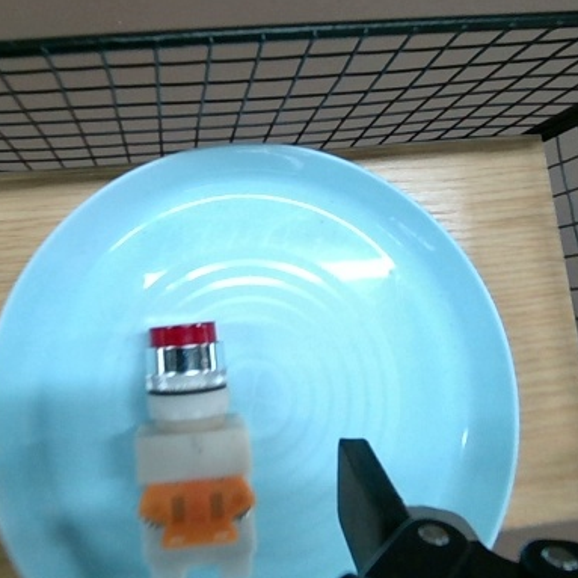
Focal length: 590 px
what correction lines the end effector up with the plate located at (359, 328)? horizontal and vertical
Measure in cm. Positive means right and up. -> (7.3, 1.7)
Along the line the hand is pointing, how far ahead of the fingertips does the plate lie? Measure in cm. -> 7.6
